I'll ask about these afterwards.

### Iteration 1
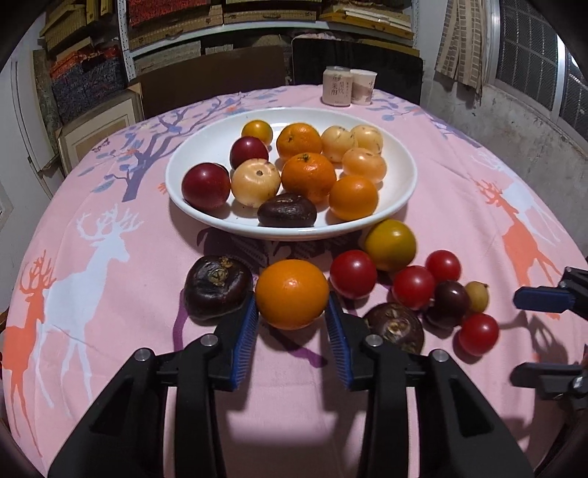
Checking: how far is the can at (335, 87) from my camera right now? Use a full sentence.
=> The camera is separated from the can at (335, 87) by 38.9 cm.

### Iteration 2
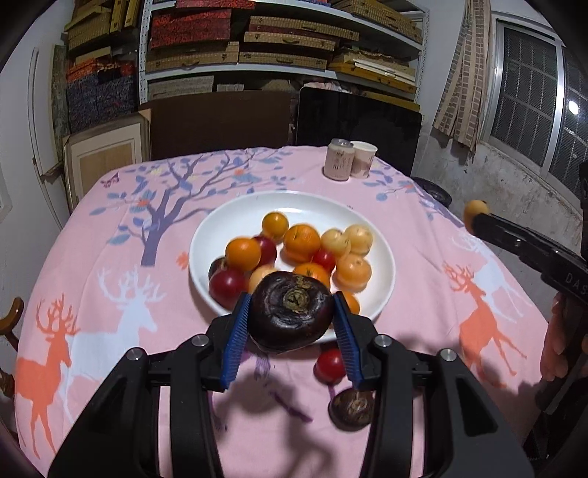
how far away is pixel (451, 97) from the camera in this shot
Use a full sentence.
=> The estimated depth of pixel (451, 97) from the camera is 102.4 cm.
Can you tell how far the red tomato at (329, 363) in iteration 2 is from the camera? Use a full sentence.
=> The estimated depth of the red tomato at (329, 363) in iteration 2 from the camera is 17.7 cm.
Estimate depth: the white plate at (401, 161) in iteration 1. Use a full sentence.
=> The image puts the white plate at (401, 161) in iteration 1 at a depth of 21.0 cm.

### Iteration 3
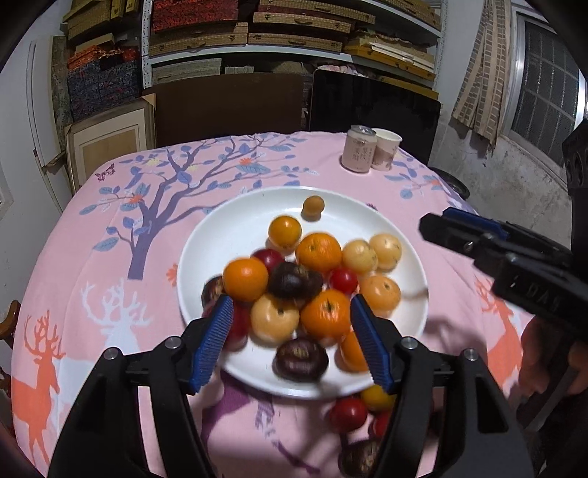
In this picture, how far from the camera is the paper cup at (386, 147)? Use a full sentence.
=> From the viewpoint of this photo, the paper cup at (386, 147) is 42.5 cm away.
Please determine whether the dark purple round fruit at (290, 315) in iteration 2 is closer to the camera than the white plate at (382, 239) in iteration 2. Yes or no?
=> yes
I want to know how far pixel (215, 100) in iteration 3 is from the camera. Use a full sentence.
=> The camera is separated from pixel (215, 100) in iteration 3 by 98.6 cm.
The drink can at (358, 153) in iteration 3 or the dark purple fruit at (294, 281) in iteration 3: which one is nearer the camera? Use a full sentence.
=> In the depth comparison of the drink can at (358, 153) in iteration 3 and the dark purple fruit at (294, 281) in iteration 3, the closer one is the dark purple fruit.
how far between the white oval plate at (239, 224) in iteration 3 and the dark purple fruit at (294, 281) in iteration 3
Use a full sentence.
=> The straight-line distance between the white oval plate at (239, 224) in iteration 3 and the dark purple fruit at (294, 281) in iteration 3 is 13.4 cm.
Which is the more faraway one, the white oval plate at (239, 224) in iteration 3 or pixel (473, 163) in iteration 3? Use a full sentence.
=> Seen from the camera, of the white oval plate at (239, 224) in iteration 3 and pixel (473, 163) in iteration 3 the further one is pixel (473, 163) in iteration 3.
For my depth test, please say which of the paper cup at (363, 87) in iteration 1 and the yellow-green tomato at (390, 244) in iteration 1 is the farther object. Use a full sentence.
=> Between the paper cup at (363, 87) in iteration 1 and the yellow-green tomato at (390, 244) in iteration 1, the object deeper in the scene is the paper cup.
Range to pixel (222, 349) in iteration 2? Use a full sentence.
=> The distance between the lens and pixel (222, 349) in iteration 2 is 7.5 cm.
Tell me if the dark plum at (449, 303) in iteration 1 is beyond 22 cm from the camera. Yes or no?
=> no
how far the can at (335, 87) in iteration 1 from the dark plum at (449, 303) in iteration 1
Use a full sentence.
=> The dark plum at (449, 303) in iteration 1 lies at a distance from the can at (335, 87) in iteration 1 of about 45.9 cm.
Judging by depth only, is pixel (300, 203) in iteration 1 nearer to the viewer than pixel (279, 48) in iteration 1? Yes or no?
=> yes
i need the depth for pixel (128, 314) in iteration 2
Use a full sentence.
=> In camera coordinates, pixel (128, 314) in iteration 2 has a depth of 20.0 cm.
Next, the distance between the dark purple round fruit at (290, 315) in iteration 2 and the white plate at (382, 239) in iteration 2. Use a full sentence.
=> The actual distance between the dark purple round fruit at (290, 315) in iteration 2 and the white plate at (382, 239) in iteration 2 is close to 24.1 cm.
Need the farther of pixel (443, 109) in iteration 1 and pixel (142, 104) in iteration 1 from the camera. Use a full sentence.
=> Of pixel (443, 109) in iteration 1 and pixel (142, 104) in iteration 1, the more remote from the camera is pixel (443, 109) in iteration 1.
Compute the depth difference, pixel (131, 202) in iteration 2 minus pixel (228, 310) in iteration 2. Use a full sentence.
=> The depth gap between pixel (228, 310) in iteration 2 and the farther pixel (131, 202) in iteration 2 is 16.5 cm.
